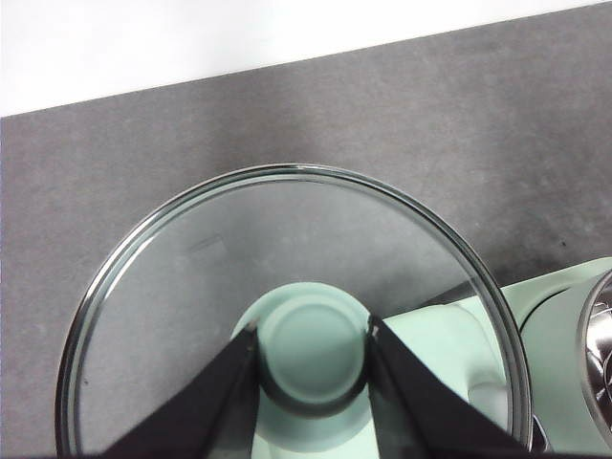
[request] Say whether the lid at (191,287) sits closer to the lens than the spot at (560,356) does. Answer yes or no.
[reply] No.
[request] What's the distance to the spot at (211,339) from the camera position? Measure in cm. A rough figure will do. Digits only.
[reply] 39
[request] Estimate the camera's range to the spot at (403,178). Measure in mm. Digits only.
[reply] 453
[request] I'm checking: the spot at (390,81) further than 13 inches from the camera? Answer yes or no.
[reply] Yes.
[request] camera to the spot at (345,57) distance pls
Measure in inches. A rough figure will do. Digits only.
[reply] 20
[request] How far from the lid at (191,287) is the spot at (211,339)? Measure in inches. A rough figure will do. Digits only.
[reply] 2
